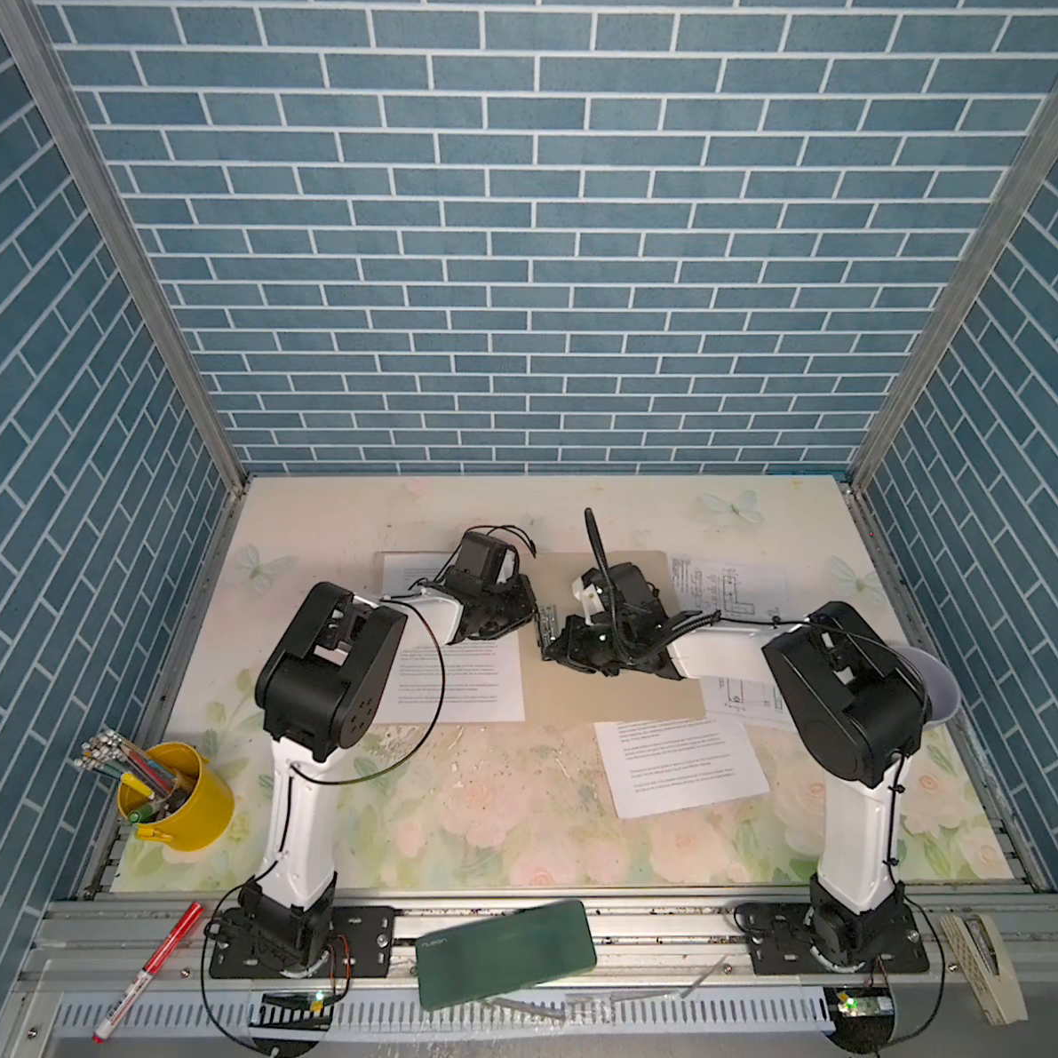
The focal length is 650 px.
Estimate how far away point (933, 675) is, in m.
0.907
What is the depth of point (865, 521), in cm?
124.0
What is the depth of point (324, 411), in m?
1.166
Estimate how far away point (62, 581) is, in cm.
79.5
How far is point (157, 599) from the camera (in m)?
1.015
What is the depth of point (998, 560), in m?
0.912
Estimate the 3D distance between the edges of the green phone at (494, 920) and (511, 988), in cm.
6.8
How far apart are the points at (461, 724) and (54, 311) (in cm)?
73.7
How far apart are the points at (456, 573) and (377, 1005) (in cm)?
49.0
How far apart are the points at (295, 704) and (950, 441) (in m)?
1.016
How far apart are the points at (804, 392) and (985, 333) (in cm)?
26.6
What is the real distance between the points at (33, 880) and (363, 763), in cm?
38.3
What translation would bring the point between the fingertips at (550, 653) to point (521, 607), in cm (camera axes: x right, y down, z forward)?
-4.3, -7.5, -4.5
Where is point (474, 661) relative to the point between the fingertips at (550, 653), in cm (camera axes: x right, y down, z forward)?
-11.4, 1.1, -0.6
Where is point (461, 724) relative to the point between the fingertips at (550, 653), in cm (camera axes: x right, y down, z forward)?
-12.8, 9.0, -6.0
